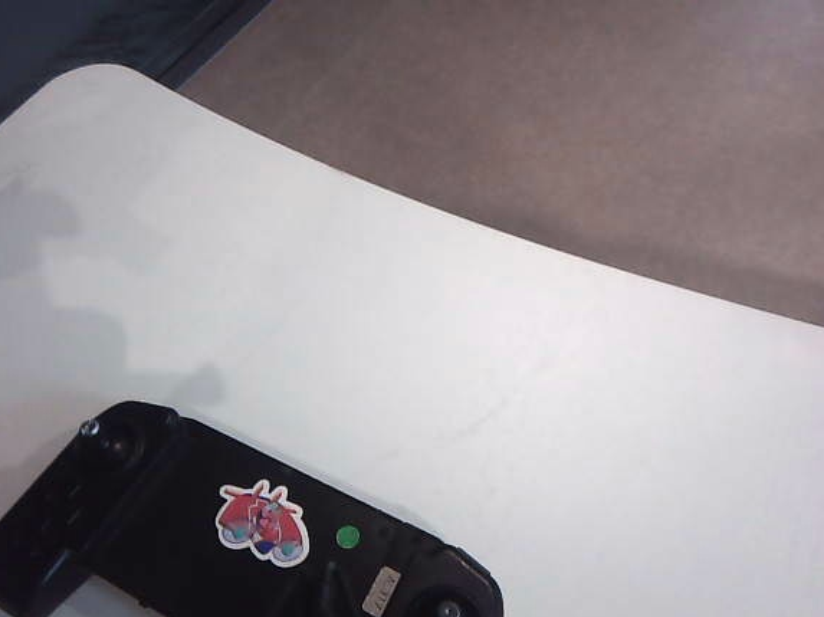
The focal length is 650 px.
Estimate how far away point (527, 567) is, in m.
0.30
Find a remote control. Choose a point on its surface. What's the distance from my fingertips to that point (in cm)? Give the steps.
Where the fingertips would meet: at (322, 597), depth ≈ 9.6 cm
Remote control: at (156, 504), depth ≈ 29.7 cm
Ahead = object depth - fingertip depth = 29.7 - 9.6 = 20.1 cm
Right of the fingertips ≈ -9.4 cm
Down from the fingertips ≈ 3.6 cm
Distance = √(ahead² + right² + down²) = √(20.1² + (-9.4)² + 3.6²) = 22.5 cm
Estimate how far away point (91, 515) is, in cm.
28.6
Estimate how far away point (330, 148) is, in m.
1.59
